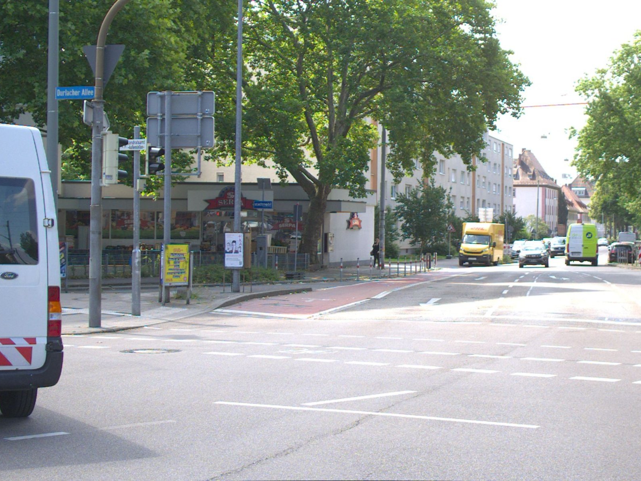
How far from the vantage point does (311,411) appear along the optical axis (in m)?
11.6

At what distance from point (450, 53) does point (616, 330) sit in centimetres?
3691

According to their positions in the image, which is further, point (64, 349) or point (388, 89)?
point (388, 89)

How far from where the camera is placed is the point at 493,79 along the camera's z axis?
5770 centimetres

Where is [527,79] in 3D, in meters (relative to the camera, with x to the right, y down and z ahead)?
(9.20, -7.11, 60.84)

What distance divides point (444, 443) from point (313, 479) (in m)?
1.66

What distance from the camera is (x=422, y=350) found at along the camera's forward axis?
1791cm

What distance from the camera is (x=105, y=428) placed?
10545mm

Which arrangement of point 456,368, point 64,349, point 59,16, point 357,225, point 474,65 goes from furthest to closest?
1. point 357,225
2. point 474,65
3. point 59,16
4. point 456,368
5. point 64,349

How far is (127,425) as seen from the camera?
34.8 ft

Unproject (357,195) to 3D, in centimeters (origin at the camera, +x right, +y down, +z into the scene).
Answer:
(186, -225, 6988)

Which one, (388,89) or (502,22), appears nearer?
(502,22)

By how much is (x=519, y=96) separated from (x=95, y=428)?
51.8m

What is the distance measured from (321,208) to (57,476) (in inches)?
2276

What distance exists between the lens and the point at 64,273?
9.96 metres

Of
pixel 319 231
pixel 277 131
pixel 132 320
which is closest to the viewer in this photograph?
pixel 132 320

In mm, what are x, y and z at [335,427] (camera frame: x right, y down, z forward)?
(119, 1426, 10581)

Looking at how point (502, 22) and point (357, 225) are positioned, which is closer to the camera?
point (502, 22)

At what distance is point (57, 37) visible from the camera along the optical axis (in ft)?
120

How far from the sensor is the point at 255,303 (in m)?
29.9

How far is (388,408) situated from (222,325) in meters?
12.3

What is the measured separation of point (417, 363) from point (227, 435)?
6052 mm

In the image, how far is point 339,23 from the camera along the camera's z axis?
2351 inches
